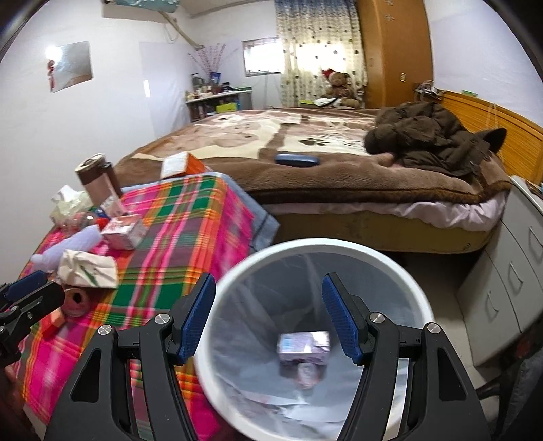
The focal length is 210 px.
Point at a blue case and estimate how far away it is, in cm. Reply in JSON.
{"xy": [297, 159], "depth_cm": 63.3}
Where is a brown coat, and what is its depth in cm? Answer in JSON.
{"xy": [431, 136], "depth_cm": 51.5}
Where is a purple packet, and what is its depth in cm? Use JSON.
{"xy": [304, 346], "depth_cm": 24.8}
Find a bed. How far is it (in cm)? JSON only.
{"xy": [305, 136], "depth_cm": 91.1}
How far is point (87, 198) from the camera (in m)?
0.41
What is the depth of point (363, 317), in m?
0.07
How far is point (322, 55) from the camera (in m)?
1.76
